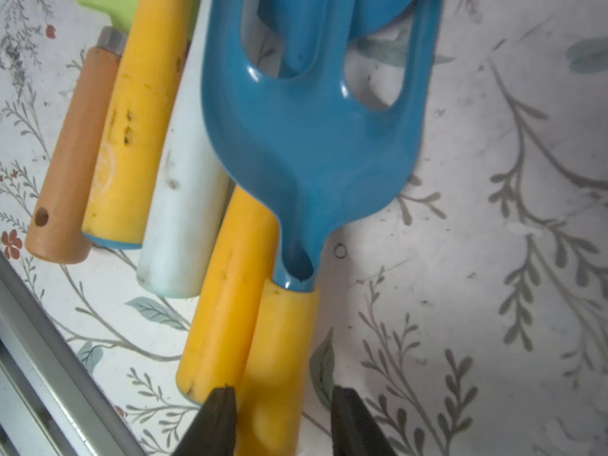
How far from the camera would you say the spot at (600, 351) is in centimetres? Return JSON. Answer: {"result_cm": 10.0}
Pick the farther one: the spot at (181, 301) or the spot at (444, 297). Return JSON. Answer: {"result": "spot at (181, 301)"}
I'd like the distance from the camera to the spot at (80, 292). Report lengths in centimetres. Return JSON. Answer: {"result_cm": 14.3}
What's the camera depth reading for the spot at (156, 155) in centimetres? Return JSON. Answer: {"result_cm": 10.7}
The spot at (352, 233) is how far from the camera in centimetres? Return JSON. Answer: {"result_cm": 11.6}
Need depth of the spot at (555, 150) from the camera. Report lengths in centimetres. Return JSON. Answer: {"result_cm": 10.4}
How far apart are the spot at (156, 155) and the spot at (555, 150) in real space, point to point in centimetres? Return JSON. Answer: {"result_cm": 12.8}
